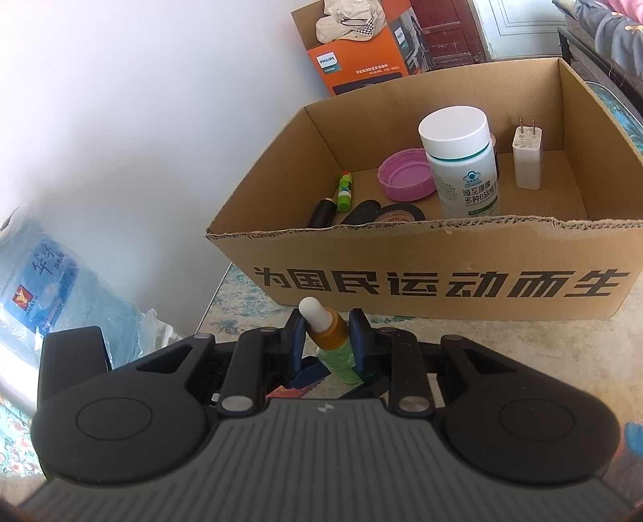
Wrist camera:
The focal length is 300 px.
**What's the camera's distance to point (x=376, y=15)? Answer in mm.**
approximately 866 mm

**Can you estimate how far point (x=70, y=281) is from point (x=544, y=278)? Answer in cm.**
approximately 66.8 cm

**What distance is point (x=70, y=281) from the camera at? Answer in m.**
approximately 0.417 m

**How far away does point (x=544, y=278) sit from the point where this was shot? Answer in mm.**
approximately 134 mm

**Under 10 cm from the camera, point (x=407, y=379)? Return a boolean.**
true

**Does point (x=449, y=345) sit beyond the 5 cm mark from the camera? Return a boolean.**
true

